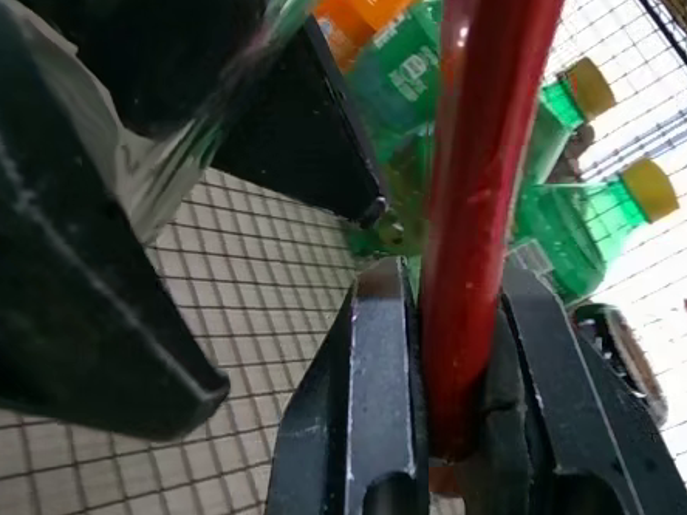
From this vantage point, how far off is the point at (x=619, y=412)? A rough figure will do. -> Around 0.06 metres.
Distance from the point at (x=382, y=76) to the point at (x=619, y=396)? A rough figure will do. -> Around 0.29 metres.
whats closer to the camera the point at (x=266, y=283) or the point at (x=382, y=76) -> The point at (x=266, y=283).
